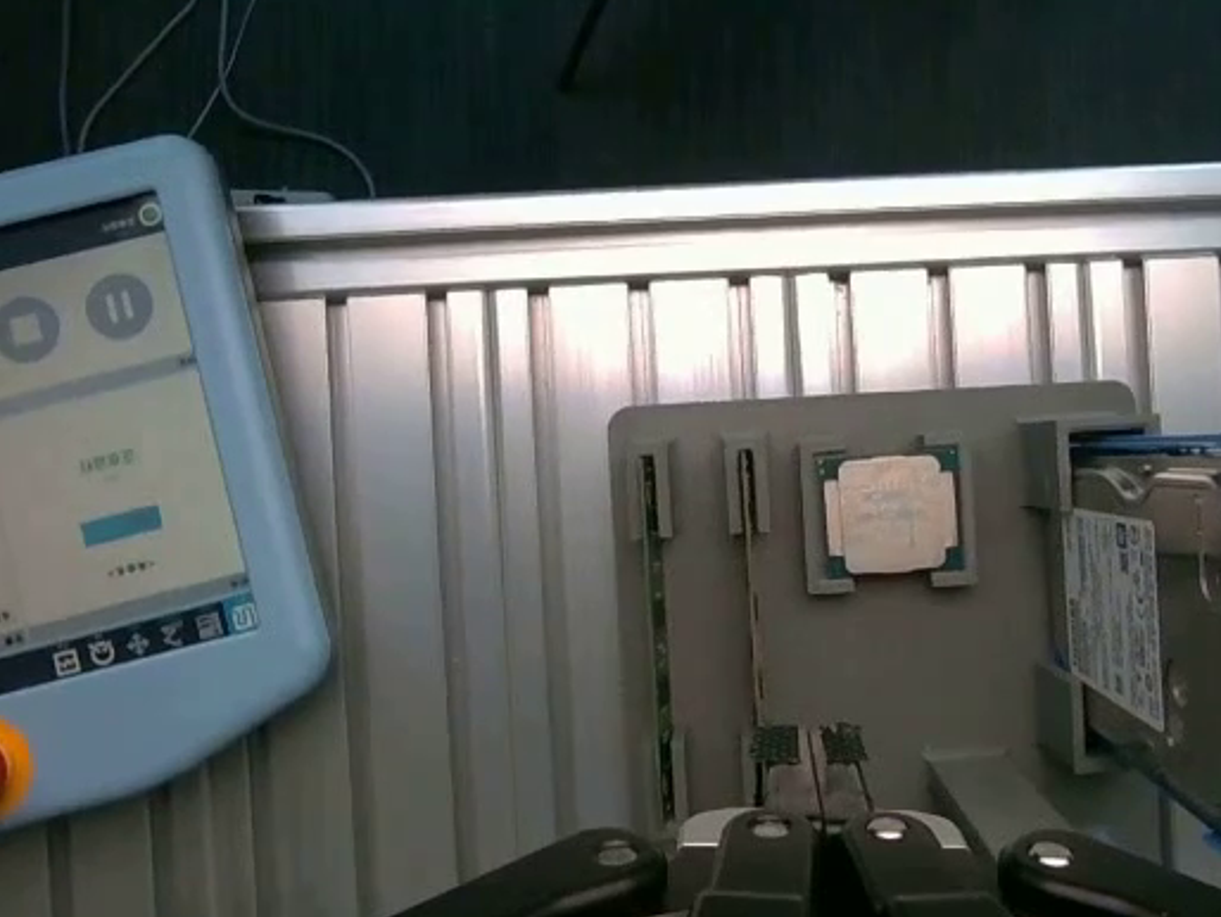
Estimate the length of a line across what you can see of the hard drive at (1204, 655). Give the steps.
Real size ≈ 10.1 cm
Opposite edges: (1196, 450), (1212, 827)
Size in the image = √((1212 − 1196)² + (827 − 450)²) = 377 px
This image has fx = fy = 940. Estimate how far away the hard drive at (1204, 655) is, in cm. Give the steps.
Distance from the camera = focal length × real size / size in the image = 940 × 10.1 / 377 = 25.2 cm
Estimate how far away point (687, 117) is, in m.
1.197
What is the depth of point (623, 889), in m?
0.094
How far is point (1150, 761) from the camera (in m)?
0.285
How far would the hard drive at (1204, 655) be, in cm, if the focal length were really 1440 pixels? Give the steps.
Distance from the camera = focal length × real size / size in the image = 1440 × 10.1 / 377 = 38.6 cm
